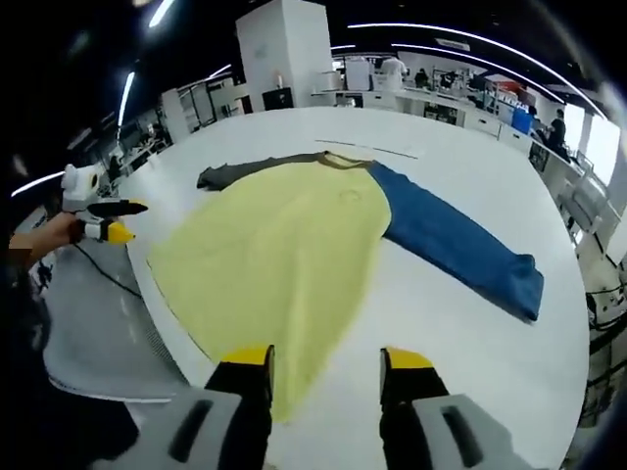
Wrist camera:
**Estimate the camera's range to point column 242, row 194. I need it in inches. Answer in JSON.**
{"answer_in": 14.3}

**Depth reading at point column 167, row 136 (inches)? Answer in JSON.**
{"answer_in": 149.2}

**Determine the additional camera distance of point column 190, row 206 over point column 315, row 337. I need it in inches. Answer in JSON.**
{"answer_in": 8.1}

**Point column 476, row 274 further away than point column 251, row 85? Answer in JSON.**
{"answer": false}

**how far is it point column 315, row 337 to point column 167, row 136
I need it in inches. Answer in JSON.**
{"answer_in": 254.3}

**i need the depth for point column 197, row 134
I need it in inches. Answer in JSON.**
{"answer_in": 47.5}

